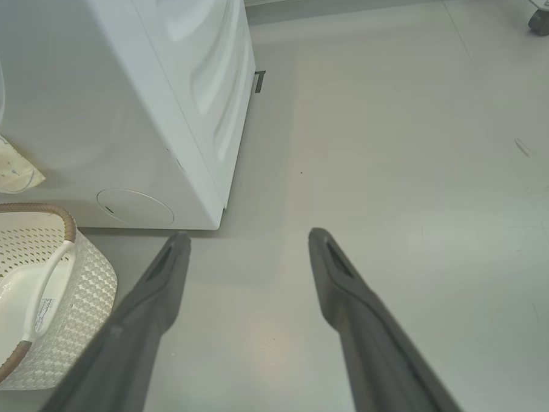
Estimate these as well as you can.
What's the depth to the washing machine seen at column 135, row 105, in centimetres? approximately 25.4 cm
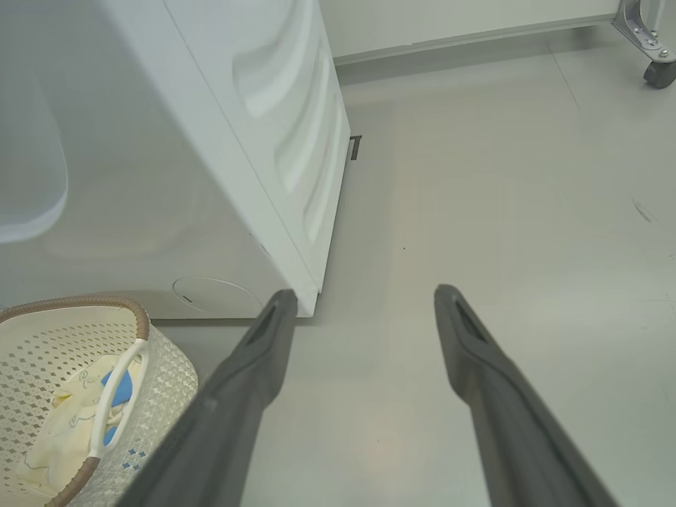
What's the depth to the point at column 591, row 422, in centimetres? approximately 33.6 cm
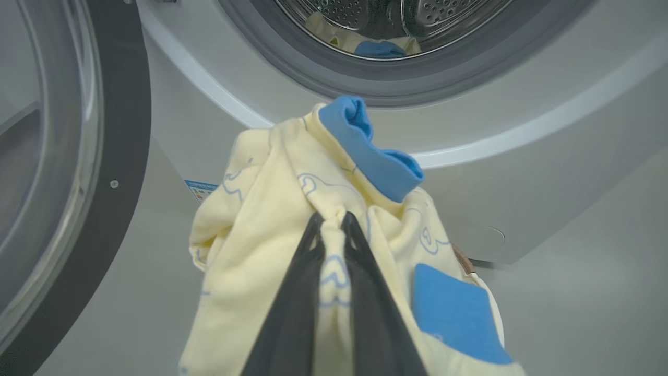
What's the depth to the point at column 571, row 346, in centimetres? approximately 39.4 cm
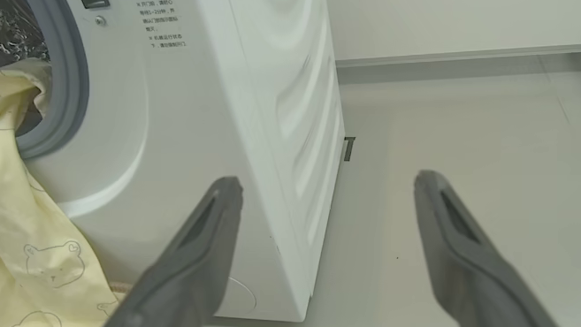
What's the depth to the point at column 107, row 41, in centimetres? approximately 38.3 cm
